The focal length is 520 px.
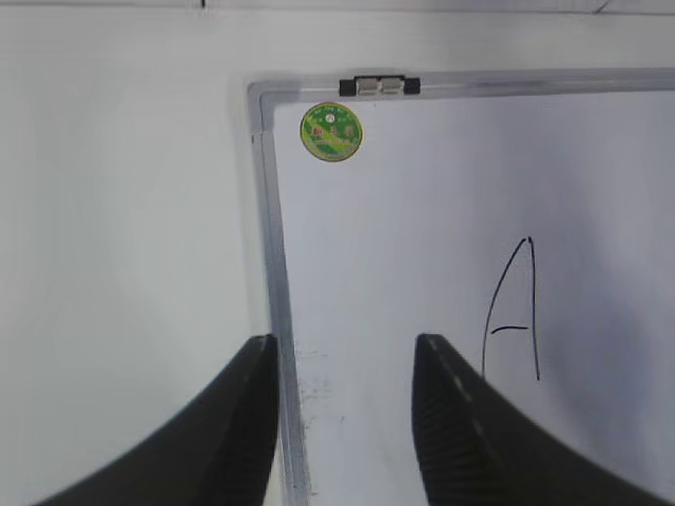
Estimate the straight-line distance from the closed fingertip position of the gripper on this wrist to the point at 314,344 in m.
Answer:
0.29

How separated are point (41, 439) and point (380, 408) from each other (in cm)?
24.4

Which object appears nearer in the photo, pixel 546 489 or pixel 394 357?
pixel 546 489

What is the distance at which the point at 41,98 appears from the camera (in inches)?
16.37

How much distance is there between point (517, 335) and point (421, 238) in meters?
0.12

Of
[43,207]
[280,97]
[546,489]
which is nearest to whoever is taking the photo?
[546,489]

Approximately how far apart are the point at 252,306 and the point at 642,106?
0.42 meters

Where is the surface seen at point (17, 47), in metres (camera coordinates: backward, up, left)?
(-0.420, 0.151, 0.257)

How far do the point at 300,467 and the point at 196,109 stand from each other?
0.976 feet

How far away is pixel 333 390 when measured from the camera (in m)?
0.40

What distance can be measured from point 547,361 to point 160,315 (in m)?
0.32

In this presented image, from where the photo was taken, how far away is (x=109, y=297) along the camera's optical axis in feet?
1.29

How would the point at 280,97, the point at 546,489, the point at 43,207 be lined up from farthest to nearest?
the point at 280,97
the point at 43,207
the point at 546,489

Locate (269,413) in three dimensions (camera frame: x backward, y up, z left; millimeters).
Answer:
(-104, -36, 14)

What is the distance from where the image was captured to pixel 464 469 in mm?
81

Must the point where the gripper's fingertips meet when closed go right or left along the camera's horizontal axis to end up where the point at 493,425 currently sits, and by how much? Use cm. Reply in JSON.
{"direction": "right", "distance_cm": 2.1}

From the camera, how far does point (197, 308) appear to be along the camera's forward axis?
0.41 metres

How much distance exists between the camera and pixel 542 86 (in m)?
0.49

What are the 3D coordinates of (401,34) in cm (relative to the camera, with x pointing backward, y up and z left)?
(-48.9, 18.9, -6.0)

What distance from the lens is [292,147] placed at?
0.44 metres

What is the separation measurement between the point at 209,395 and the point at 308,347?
0.32 meters

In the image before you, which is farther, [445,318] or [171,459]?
[445,318]

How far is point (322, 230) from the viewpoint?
0.43 meters

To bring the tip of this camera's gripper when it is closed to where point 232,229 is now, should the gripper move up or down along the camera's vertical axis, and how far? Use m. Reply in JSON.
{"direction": "up", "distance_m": 0.041}

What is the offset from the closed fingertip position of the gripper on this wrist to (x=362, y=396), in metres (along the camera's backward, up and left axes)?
(-0.287, -0.091, -0.016)

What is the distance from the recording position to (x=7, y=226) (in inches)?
15.44

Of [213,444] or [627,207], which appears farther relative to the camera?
[627,207]
